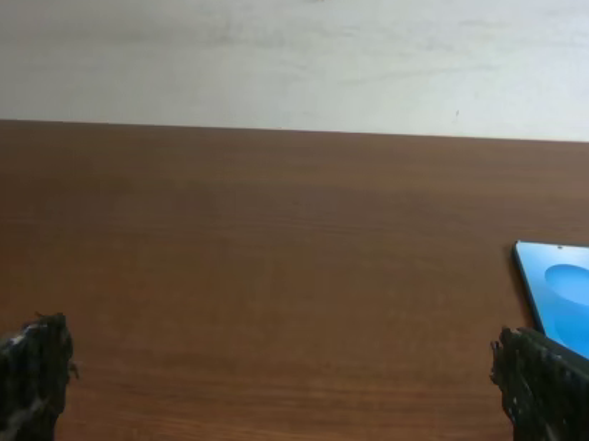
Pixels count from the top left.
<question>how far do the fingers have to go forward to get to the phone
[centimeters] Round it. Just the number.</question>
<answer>18</answer>
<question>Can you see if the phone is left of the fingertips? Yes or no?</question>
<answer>no</answer>
